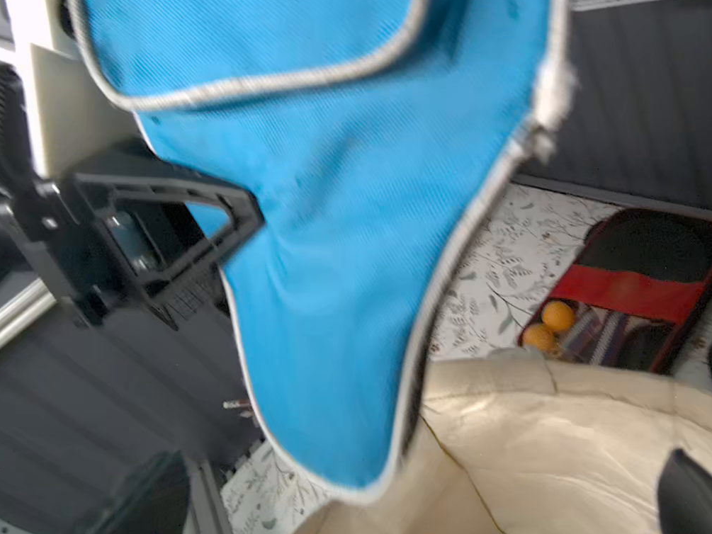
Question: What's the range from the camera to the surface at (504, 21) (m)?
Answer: 0.107 meters

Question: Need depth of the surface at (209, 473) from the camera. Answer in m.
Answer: 0.870 meters

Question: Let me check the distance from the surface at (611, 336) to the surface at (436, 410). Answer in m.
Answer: 0.324 meters

